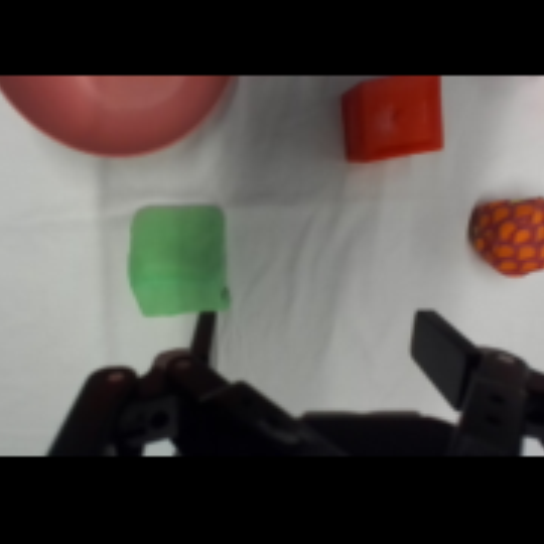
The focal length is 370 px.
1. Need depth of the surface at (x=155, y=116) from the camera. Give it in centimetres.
29.2 centimetres
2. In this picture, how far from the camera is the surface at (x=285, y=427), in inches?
3.1 inches
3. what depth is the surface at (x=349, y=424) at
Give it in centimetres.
8.6 centimetres
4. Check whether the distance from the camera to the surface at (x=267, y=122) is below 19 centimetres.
no
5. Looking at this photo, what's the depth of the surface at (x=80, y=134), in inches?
10.2 inches
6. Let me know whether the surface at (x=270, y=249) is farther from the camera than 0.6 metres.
no
